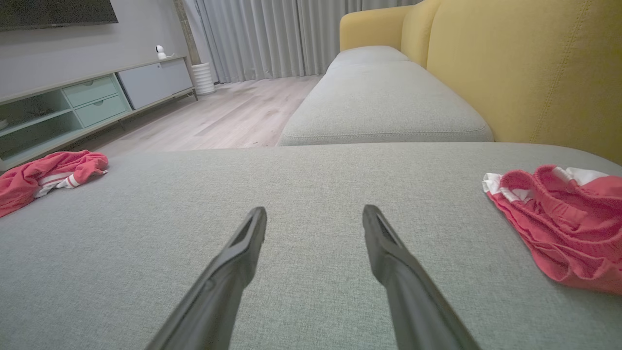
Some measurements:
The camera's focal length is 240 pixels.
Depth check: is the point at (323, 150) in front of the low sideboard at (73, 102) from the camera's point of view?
Yes.
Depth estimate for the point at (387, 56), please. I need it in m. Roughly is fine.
1.58 metres.
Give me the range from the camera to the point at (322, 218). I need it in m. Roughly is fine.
0.27 metres.
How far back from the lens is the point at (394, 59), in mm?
1454 millimetres.
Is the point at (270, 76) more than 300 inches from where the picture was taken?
No.
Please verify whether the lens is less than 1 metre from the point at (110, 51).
No.
